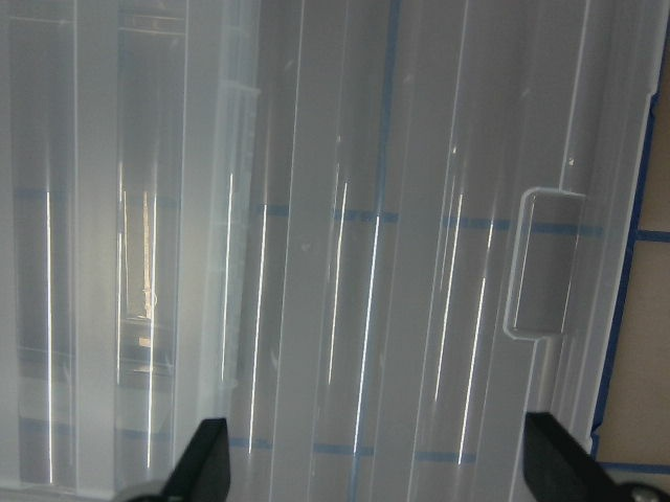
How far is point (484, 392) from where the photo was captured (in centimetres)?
48.0

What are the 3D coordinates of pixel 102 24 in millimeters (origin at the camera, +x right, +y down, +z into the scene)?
(-205, -198, 423)

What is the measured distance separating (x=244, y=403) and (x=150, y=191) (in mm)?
224

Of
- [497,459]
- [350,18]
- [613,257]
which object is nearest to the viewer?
[350,18]

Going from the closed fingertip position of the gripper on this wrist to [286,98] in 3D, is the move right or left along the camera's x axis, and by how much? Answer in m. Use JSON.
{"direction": "left", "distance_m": 0.057}

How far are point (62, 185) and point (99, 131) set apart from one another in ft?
0.20

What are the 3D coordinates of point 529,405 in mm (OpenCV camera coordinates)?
(190, 153, 482)

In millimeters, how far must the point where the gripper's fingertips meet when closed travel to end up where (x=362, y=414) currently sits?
342

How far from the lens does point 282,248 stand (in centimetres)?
45.8

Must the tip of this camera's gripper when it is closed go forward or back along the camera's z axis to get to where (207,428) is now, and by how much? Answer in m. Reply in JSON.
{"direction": "back", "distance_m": 0.023}

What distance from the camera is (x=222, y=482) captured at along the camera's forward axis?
13.7 centimetres

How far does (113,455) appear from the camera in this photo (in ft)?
1.60

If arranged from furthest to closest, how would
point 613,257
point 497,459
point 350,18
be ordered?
point 497,459 → point 613,257 → point 350,18

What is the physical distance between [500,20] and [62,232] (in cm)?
44.1

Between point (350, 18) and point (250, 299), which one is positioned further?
point (250, 299)

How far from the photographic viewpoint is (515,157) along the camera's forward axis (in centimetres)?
44.2

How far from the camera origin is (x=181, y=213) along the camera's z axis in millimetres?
443

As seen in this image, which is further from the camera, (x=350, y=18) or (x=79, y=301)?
(x=79, y=301)

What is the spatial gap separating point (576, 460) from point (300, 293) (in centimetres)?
36.1

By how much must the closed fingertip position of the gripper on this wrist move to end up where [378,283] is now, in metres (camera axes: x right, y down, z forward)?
(0.027, -0.026, 0.303)

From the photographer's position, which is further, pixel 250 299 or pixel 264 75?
pixel 250 299

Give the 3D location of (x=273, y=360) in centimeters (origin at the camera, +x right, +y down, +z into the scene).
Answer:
(-6.2, 10.7, 47.7)

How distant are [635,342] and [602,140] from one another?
0.648 ft

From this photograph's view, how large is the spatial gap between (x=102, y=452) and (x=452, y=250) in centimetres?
40.1

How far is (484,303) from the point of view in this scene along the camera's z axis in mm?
465

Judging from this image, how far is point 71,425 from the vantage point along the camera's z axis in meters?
0.48

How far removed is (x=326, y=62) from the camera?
43.0cm
